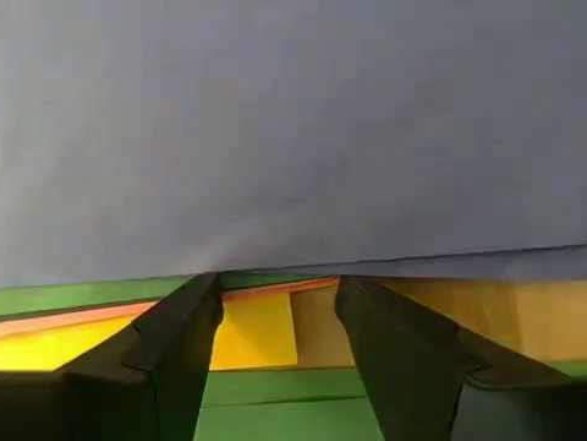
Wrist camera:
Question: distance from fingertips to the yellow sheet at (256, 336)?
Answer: 1.4 centimeters, roughly.

